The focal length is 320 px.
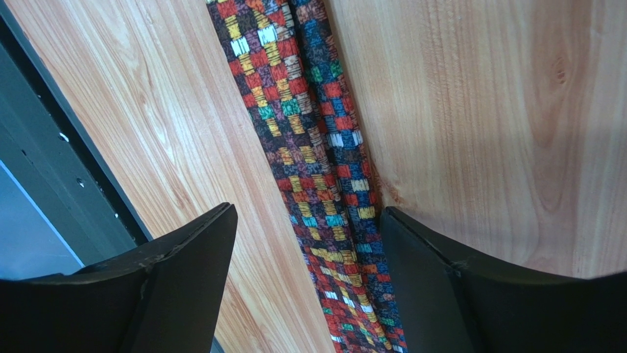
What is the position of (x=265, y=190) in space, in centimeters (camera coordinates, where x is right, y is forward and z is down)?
(-2.5, 17.9, 0.8)

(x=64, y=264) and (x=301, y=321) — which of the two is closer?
(x=301, y=321)

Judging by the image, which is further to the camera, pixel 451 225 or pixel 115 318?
pixel 451 225

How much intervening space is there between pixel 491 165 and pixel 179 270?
0.379 ft

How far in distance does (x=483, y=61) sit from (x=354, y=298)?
0.133m

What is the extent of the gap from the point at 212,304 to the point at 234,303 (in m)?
0.160

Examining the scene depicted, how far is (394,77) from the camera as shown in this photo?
119 millimetres

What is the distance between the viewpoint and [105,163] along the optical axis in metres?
0.235

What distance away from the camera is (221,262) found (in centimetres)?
12.6

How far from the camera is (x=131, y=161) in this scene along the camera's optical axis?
0.716ft

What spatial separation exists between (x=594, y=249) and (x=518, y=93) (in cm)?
7.1

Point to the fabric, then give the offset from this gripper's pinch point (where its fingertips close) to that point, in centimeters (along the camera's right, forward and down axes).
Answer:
(316, 132), offset (0.4, -1.5, -3.5)

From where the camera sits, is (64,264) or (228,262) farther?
(64,264)

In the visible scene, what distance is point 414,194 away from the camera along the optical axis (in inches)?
5.55

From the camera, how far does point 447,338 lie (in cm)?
7.9

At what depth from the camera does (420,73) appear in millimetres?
115

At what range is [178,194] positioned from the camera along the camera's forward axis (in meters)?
0.215

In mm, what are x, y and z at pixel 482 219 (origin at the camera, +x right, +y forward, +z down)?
(74, 134, 19)
